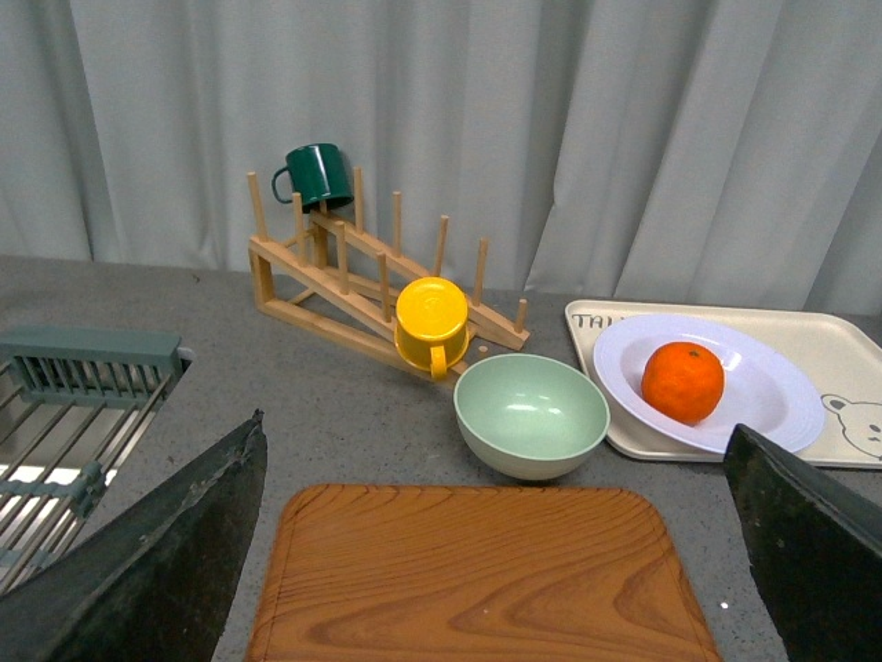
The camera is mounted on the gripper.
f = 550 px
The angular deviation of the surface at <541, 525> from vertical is 88 degrees.
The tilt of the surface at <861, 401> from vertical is 88 degrees.
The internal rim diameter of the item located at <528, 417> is 5 inches.
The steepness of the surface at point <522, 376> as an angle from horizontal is 63 degrees.
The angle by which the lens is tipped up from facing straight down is 57 degrees.
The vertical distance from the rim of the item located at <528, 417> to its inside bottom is 2 inches.
